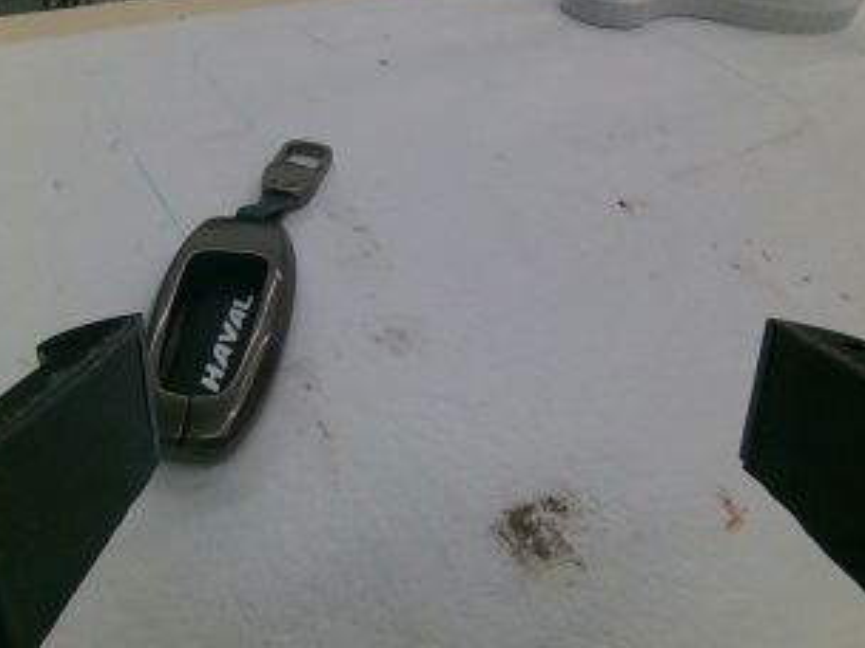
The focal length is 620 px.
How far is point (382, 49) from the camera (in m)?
0.353
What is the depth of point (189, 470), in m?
0.156
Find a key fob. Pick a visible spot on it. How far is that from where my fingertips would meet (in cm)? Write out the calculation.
Where the fingertips would meet: at (443, 342), depth ≈ 11.2 cm
Key fob: at (226, 299), depth ≈ 18.8 cm
Forward = object depth - fingertip depth = 18.8 - 11.2 = 7.6 cm
Right of the fingertips ≈ -5.9 cm
Down from the fingertips ≈ -0.8 cm
Total distance = √(forward² + right² + down²) = √(7.6² + (-5.9)² + (-0.8)²) = 9.7 cm
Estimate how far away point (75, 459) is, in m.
0.070
